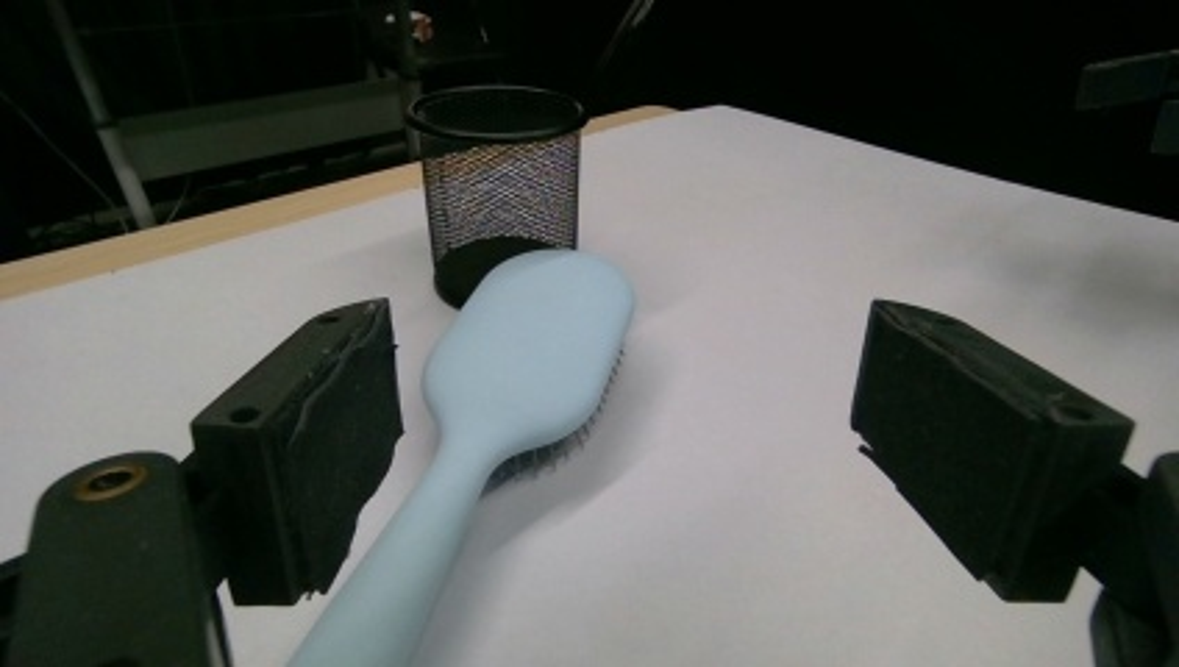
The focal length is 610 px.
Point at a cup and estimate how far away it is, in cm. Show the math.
Pixel: (496, 132)
Endpoints: (426, 202), (577, 177)
Span in the image = √((577 - 426)² + (202 - 177)²) = 153 px
True span ≈ 7.6 cm
Distance = focal length × true span / span in the image = 610 × 7.6 / 153 = 30.3 cm
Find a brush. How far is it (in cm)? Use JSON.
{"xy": [526, 354], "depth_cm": 23.6}
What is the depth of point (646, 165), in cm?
51.6
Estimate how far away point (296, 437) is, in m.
0.07
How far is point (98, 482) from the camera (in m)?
0.06
